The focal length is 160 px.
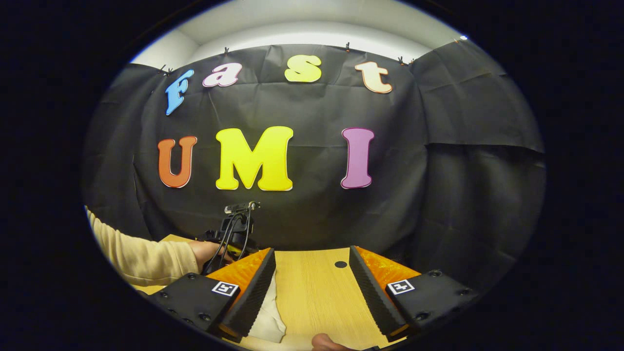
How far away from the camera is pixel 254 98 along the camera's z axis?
647 millimetres

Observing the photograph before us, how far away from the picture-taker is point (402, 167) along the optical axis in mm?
750

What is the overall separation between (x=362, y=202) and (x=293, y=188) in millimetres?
357

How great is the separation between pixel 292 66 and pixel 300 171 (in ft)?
2.312

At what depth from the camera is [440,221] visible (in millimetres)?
574

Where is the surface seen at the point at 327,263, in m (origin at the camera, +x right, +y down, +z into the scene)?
(0.067, 0.434, 0.619)

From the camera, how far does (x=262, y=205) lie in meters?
0.698

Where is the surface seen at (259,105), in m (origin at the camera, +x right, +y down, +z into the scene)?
(-0.264, -0.415, 0.655)

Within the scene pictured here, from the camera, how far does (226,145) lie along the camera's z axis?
64.6 centimetres

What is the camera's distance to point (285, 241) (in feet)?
2.417

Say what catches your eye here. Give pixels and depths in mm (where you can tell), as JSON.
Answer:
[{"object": "cream garment", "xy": [268, 317]}, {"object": "table", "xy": [312, 292], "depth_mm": 413}]

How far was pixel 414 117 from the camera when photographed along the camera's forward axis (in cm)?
69.3

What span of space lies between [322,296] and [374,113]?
953 millimetres

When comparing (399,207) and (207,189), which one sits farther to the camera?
(399,207)

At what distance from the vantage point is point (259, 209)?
0.698m

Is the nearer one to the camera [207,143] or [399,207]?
[207,143]

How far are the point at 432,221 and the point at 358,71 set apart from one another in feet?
3.494
